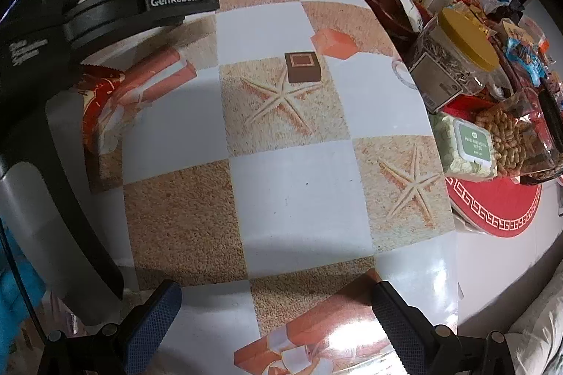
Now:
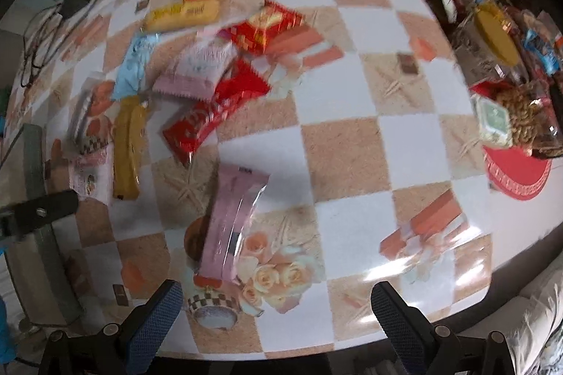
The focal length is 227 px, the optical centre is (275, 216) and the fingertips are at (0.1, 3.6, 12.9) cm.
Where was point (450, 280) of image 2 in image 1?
out of view
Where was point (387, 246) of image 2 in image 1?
[246, 358]
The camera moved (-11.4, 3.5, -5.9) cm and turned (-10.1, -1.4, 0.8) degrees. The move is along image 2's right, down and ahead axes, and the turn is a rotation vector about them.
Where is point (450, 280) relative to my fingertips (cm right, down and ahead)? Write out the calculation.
Match in image 1: out of view, so can't triangulate
Depth by eye: about 18.1 cm
Right of the camera: about 18.8 cm
Down from the camera: about 6.9 cm
From the fingertips = (right, down, depth) - fingertips = (18.8, 6.9, 18.1) - (0.1, 3.6, 12.9) = (18.7, 3.3, 5.2) cm
Between the fingers? no
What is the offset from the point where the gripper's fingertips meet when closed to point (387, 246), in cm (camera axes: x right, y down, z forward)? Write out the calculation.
Match in image 1: (246, 358)
Lens distortion: too large to triangulate
Depth by eye: about 18.2 cm
Right of the camera: about 9.9 cm
Down from the camera: about 2.7 cm
From the fingertips = (right, down, depth) - fingertips = (9.9, 2.7, 18.2) - (0.1, 3.6, 12.9) = (9.8, -0.9, 5.3) cm
Between the fingers? no
